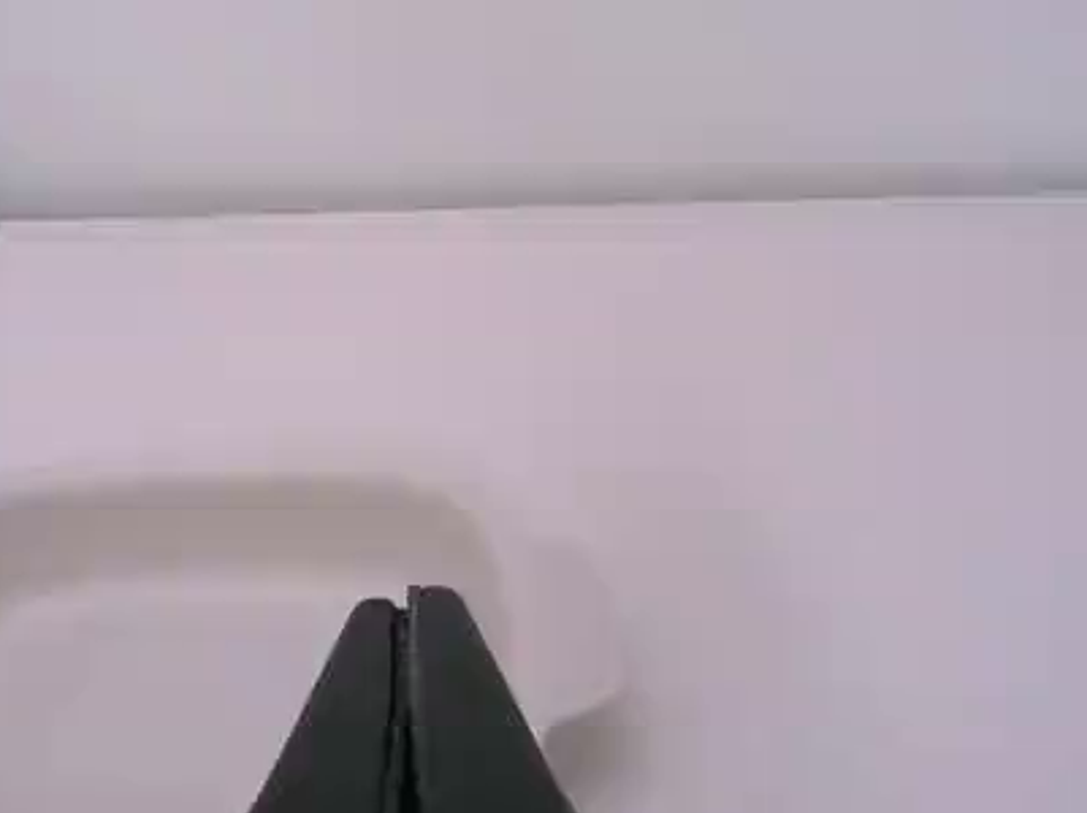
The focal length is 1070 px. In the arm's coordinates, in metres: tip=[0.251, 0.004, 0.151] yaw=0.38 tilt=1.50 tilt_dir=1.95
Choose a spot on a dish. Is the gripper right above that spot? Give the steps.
Dish: pixel (142, 646)
Spot straight below the gripper: below the image
Error right in the image ~ -0.086 m
Error up in the image ~ 0.160 m
Image right, in the arm's axes = (cos(yaw), sin(yaw)) = (cos(0.38), sin(0.38)) = (0.929, 0.371)
Image up, in the arm's axes = (-sin(yaw), cos(yaw)) = (-0.371, 0.929)
Move = error right * image right + error up * image up = -0.086 * (0.929, 0.371) + 0.160 * (-0.371, 0.929) = (-0.139, 0.117) m
Goal = tip + move = (0.251, 0.004) + (-0.139, 0.117) = (0.112, 0.121) m
Distance to move = sqrt((-0.139)**2 + 0.117**2) = 0.182 m
Lined up (within 0.02 m)? 0.182 >= 0.02, so no
